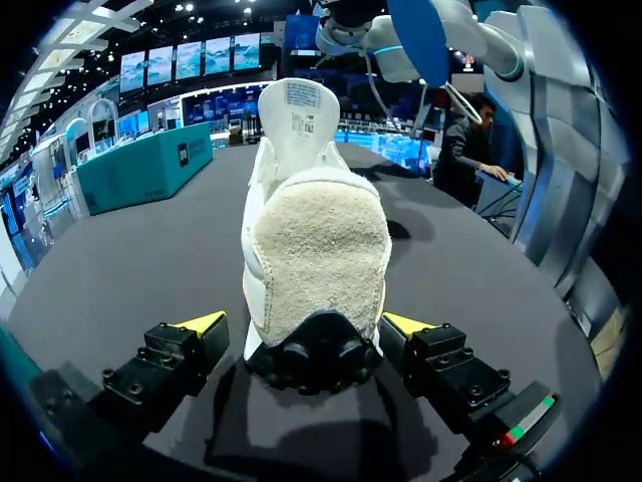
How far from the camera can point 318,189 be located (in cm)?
5.8

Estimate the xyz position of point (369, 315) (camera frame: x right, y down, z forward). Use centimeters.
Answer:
(2.1, 2.9, 7.5)

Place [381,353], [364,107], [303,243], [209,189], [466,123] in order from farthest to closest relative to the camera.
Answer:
[364,107] > [466,123] > [209,189] > [381,353] > [303,243]

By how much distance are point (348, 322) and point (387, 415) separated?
90mm

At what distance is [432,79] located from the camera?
0.172 metres

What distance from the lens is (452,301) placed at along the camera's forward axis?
0.165m

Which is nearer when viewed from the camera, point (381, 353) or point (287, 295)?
point (287, 295)

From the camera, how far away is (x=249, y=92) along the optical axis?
4058 millimetres

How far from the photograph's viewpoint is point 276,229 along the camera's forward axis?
0.204 ft

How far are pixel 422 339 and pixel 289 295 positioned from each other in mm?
53

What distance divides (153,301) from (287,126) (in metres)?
0.209

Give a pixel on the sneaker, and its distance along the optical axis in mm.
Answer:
(316,226), 60 mm

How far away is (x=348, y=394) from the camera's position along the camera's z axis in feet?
0.352

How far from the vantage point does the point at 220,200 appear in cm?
34.6

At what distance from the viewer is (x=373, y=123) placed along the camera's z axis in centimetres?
231.7

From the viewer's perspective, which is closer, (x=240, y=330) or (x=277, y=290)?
(x=277, y=290)

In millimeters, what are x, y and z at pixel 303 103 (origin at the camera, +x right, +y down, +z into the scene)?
(-10, -118, 157)

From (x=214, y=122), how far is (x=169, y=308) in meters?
5.633
